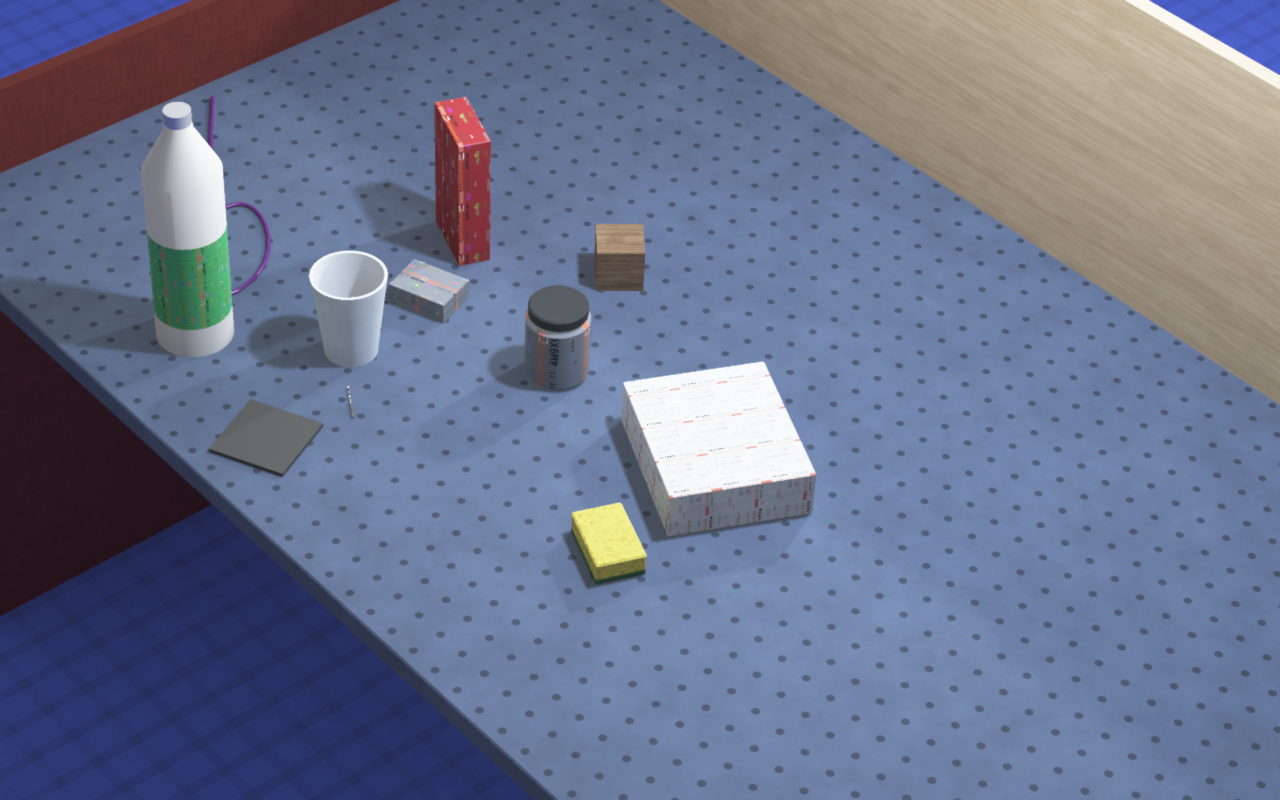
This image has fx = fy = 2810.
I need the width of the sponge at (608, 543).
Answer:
Best guess: 0.2ft.
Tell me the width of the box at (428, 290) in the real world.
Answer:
I'd estimate 0.3ft.
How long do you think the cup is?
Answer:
About 0.4ft, I think.
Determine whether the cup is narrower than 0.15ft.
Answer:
No.
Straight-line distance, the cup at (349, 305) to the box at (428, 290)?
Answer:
It's about 0.5ft.
